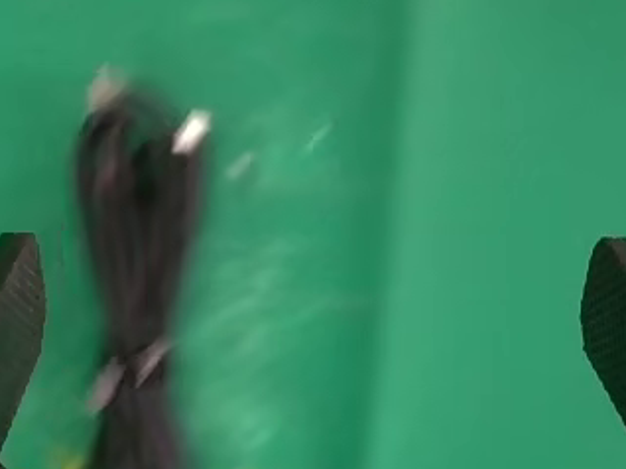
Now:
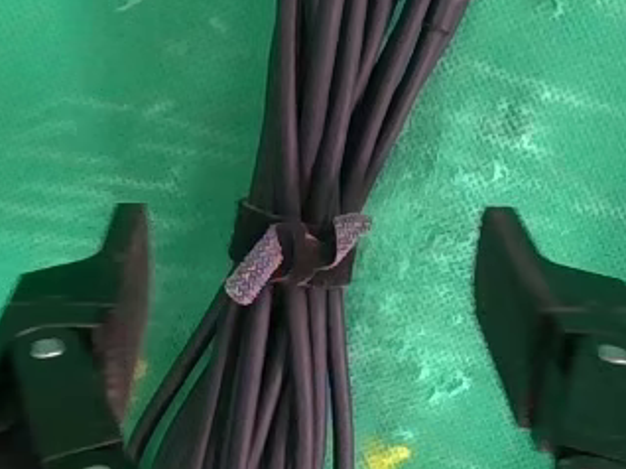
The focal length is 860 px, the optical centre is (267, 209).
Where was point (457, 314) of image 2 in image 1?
[252, 388]
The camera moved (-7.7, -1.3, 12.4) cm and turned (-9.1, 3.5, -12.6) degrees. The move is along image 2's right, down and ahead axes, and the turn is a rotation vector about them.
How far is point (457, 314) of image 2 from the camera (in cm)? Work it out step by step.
Same point in image 1: (252, 388)
Lens distortion: small
Without the rotation = (252, 388) rotated by (9.1, -3.5, 12.6) degrees = (177, 237)
Disparity in x = 177 - 457 = -280 px
Pixels from centre = 177 - 267 = -90 px
Depth = (focal length · move right - pixels from centre · move ahead) / disparity = (860 · (-7.7) - (-90) · 12.4) / (-280) = (-6622 - (-1116)) / (-280) = -5506 / (-280) = 19.7 cm
